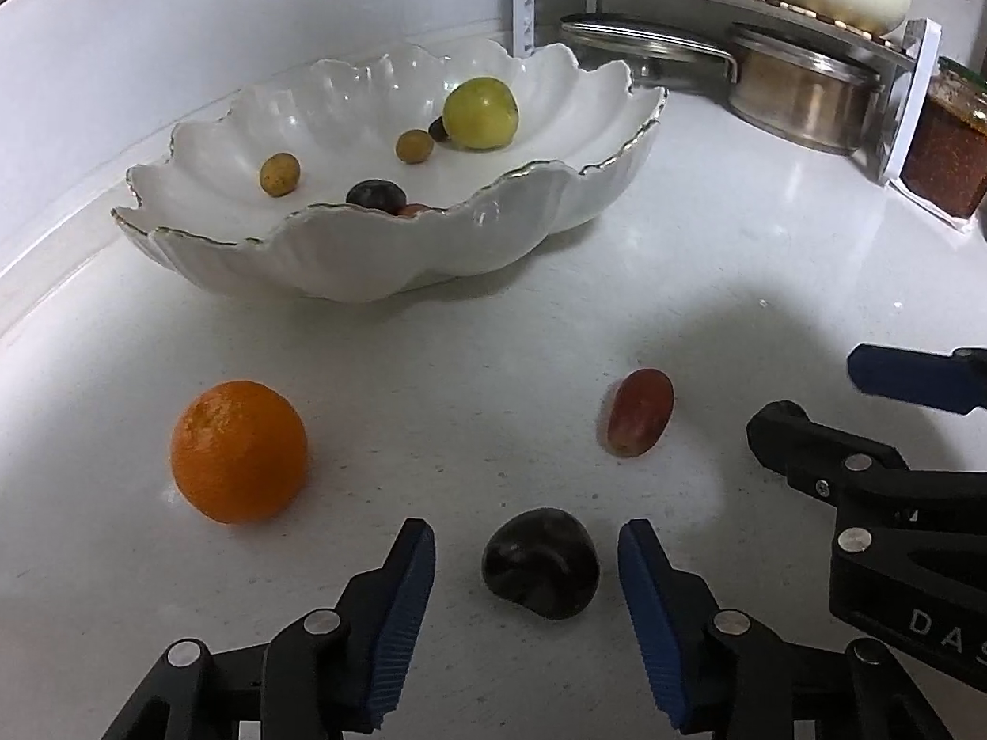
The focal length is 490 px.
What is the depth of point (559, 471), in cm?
15.0
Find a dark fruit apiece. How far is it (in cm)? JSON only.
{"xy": [541, 563], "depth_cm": 11.0}
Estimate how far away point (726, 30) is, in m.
0.327
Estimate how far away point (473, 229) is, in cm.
14.4
